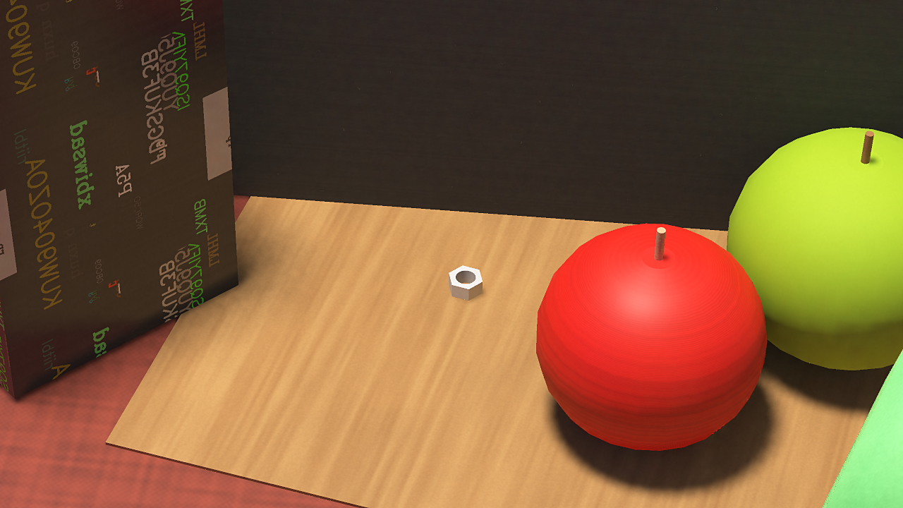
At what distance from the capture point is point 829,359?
70.6 centimetres

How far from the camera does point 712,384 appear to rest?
67.0 centimetres

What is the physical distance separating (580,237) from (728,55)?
8.1 centimetres

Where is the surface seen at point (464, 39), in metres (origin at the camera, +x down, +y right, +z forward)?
(-0.065, 0.004, 0.737)

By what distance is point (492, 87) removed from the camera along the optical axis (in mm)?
748

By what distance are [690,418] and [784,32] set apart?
0.418 feet

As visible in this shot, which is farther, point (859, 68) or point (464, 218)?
point (464, 218)

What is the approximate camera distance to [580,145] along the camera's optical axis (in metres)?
0.76

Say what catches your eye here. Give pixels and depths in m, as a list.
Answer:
- nut (465, 277): 0.756 m

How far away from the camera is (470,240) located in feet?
2.53

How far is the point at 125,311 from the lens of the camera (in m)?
0.73

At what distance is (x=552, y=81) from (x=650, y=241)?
8.4 cm

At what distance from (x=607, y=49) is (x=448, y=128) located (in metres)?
0.06

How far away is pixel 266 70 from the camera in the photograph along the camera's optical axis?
29.61 inches

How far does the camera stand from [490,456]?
702 mm

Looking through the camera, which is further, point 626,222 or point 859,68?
point 626,222

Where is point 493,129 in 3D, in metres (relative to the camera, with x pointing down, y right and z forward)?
(-0.039, 0.013, 0.759)
